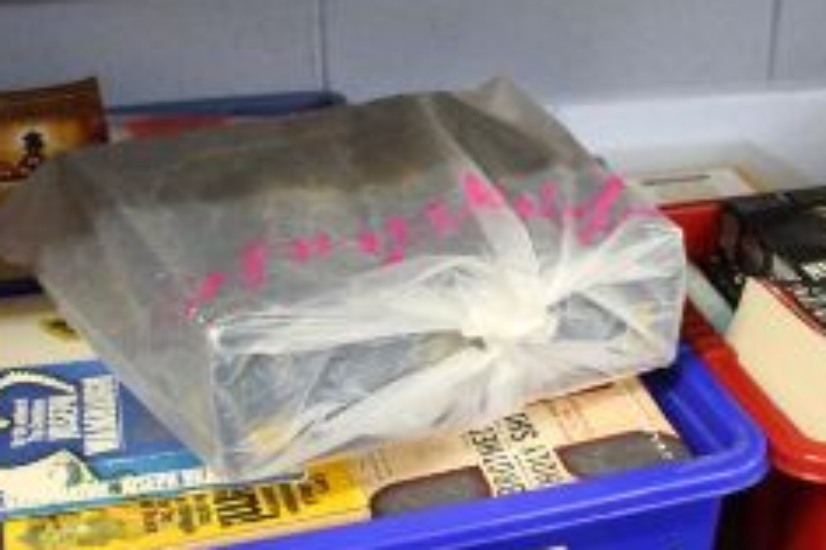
**Question:** i need the depth for the clear plastic bag
[centimetres] Roughly is fine. Reply in plain English.
**Answer:** It's about 97 cm away.

